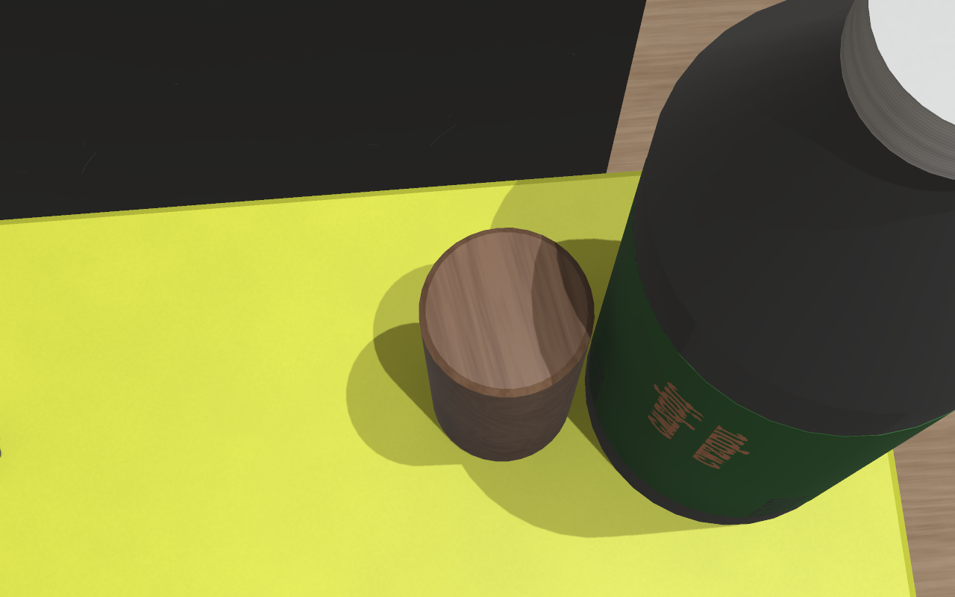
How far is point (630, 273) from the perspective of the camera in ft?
0.784

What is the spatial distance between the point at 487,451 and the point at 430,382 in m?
0.031

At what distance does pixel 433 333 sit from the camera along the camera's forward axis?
0.269m

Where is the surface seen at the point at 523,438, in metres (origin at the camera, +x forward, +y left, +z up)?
(0.311, -0.010, -0.030)

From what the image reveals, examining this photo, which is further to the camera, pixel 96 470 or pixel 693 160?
pixel 96 470

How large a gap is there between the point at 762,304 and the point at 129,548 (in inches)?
7.40

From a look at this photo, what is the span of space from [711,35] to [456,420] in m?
1.064

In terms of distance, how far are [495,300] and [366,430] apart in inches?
3.23

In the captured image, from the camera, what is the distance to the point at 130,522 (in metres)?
0.335

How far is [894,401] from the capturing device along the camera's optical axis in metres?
0.204

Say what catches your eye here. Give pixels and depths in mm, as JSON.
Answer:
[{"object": "cylinder", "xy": [504, 340], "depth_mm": 269}]

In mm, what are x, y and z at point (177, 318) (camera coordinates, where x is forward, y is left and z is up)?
(348, 71, -5)

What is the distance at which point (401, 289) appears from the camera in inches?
13.78

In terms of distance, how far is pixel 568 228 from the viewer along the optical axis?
1.162ft

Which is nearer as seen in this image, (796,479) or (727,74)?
(727,74)

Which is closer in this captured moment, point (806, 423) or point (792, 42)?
point (792, 42)

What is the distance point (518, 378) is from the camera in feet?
0.875

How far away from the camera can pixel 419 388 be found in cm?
34.4
